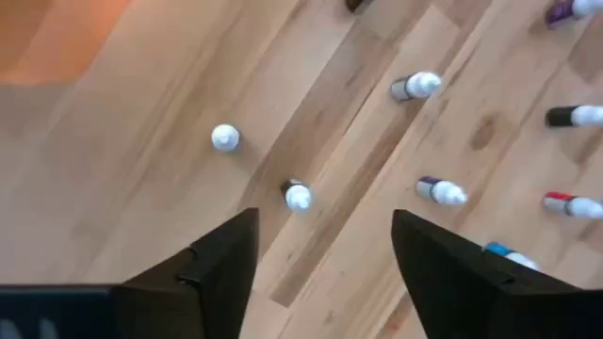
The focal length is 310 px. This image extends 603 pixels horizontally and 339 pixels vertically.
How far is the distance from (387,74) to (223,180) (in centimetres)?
15.6

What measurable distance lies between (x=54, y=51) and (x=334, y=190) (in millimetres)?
220

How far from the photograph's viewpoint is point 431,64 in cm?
25.4

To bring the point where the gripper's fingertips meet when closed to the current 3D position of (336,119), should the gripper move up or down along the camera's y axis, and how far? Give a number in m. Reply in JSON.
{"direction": "up", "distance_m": 0.061}

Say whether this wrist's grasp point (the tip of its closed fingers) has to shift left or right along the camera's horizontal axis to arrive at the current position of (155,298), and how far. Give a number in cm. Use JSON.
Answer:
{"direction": "left", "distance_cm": 3.1}

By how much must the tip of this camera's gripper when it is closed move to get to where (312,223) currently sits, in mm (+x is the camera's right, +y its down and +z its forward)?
(-3, 23, 142)

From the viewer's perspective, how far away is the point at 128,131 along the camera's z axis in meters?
0.217

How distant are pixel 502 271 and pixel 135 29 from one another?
246 mm

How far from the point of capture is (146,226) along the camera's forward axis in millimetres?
228

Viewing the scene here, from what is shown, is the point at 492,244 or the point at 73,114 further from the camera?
the point at 492,244

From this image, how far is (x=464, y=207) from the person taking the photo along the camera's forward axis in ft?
0.910

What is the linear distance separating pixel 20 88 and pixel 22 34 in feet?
0.115

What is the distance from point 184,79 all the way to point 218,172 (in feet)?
0.235

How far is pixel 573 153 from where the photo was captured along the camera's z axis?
292 mm

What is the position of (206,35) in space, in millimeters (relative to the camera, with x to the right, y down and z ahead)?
(-70, -98, 218)

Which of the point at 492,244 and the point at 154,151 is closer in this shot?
the point at 154,151

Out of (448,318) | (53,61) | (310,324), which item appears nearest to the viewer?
(448,318)

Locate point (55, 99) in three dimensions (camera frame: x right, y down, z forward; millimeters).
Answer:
(-169, -50, 205)

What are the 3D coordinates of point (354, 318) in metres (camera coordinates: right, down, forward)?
(0.045, 0.131, 0.271)

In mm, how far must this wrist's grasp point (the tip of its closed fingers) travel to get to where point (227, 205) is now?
145

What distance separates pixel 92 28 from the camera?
203 mm

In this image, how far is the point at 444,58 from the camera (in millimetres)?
255

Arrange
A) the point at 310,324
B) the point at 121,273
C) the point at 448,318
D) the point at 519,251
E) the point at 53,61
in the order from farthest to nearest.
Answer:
the point at 519,251
the point at 310,324
the point at 121,273
the point at 53,61
the point at 448,318

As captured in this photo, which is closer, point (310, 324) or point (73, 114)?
point (73, 114)

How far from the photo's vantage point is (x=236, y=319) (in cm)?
8.1

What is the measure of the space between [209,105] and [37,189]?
13.3 centimetres

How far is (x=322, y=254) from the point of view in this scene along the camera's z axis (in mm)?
257
